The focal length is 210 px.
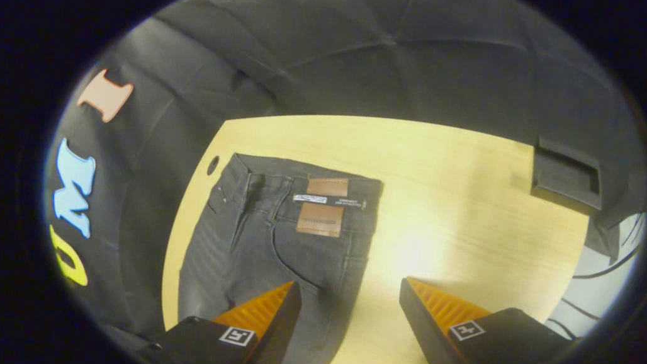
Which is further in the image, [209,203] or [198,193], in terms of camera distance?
[198,193]

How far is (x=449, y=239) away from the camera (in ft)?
0.418

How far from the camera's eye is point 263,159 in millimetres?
309

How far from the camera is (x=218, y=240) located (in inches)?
10.51

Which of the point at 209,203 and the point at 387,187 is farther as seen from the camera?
the point at 209,203

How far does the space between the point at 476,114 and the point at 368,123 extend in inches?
15.57

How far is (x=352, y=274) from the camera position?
15.2 centimetres

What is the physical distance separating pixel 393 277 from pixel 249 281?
15.8cm

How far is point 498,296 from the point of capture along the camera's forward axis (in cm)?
8.1

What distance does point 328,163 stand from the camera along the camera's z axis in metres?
0.235

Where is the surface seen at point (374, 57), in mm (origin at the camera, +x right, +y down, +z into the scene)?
(113, -360, 406)

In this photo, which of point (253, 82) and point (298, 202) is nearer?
point (298, 202)

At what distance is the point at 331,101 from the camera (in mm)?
659

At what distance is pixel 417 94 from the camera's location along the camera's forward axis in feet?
1.461

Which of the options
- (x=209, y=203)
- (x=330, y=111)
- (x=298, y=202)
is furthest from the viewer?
(x=330, y=111)

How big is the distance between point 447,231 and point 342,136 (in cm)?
17.2

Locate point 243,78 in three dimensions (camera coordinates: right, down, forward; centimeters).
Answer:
(-34.2, -48.9, 68.5)

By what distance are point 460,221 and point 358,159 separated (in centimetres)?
12.5

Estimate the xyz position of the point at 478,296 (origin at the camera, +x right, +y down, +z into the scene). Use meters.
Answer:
(0.112, 0.094, 0.092)

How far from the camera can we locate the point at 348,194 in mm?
186

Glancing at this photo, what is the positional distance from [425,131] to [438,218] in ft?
0.339

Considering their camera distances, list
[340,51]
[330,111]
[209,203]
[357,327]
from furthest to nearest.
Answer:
[330,111], [340,51], [209,203], [357,327]

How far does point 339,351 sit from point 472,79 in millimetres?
582
